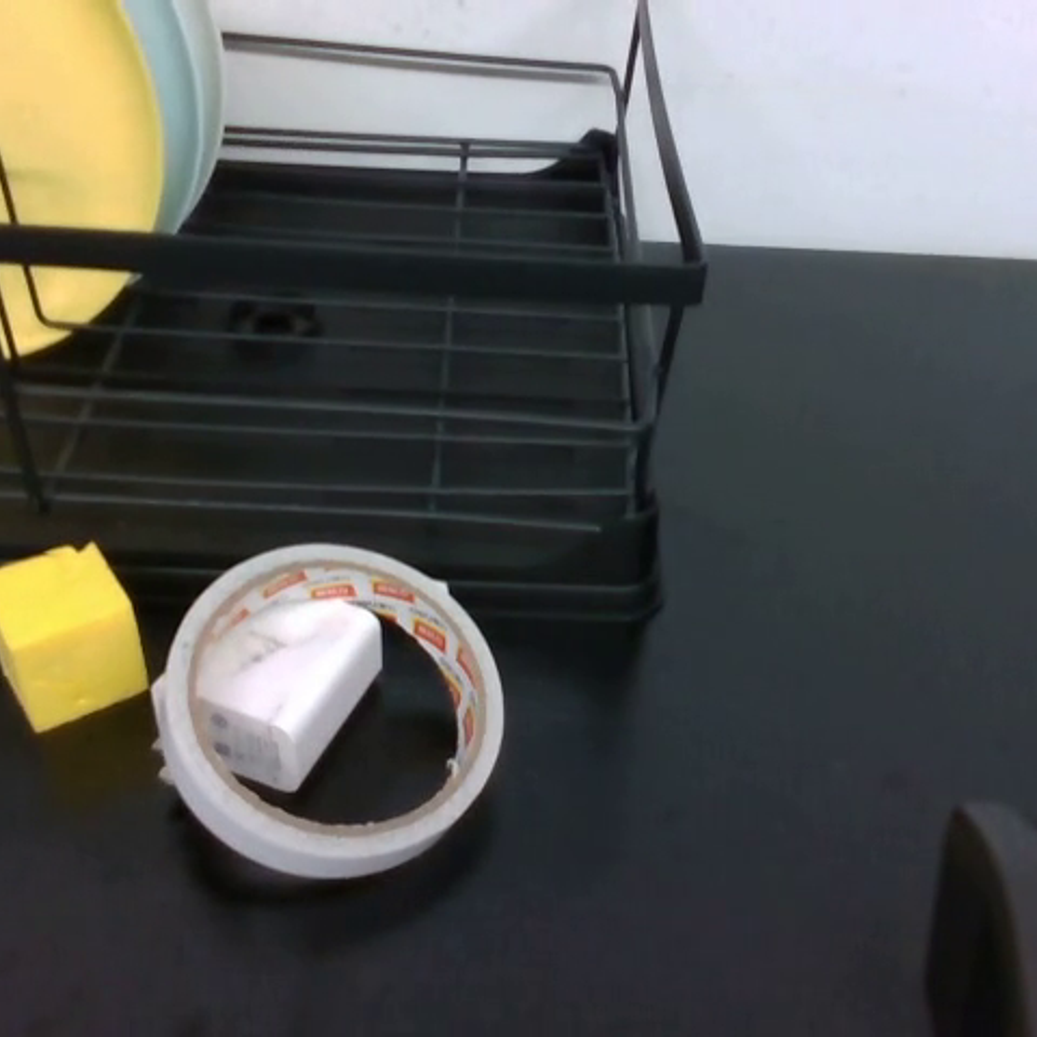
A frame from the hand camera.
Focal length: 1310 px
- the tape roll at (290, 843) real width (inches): 3.7
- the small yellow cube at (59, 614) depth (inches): 15.0
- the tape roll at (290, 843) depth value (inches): 13.3
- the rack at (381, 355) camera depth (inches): 21.3
